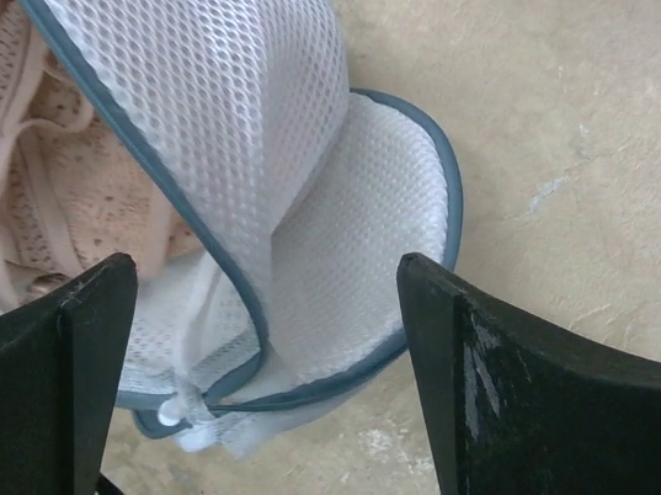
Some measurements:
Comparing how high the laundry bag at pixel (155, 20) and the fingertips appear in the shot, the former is higher.
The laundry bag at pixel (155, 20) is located 7.4 centimeters from the end effector's fingertips.
